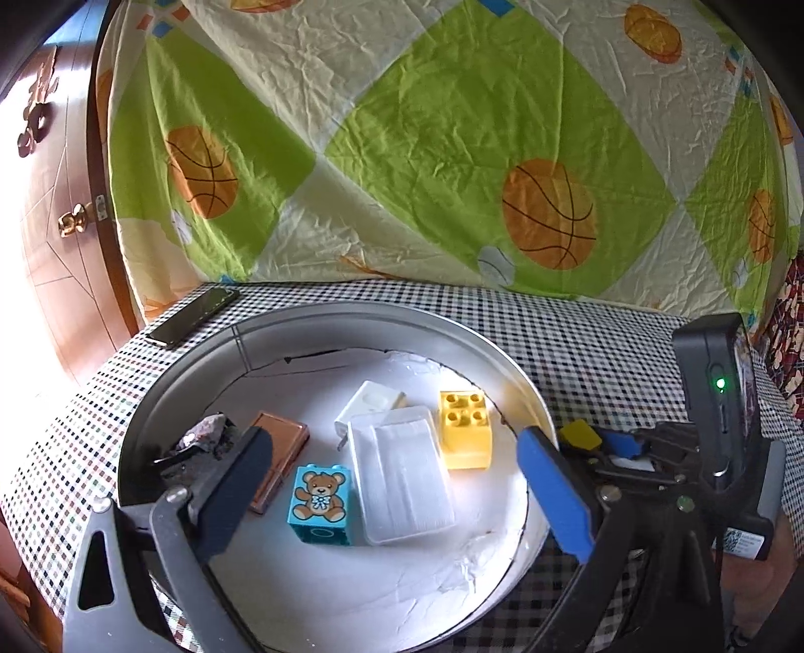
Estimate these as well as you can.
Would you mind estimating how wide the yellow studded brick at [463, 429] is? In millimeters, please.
33 millimeters
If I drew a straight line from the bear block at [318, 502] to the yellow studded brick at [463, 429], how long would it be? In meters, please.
0.094 meters
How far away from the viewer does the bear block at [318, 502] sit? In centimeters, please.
14.5 centimeters
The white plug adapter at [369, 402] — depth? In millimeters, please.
222 millimeters
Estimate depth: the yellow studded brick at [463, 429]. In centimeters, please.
17.8 centimeters
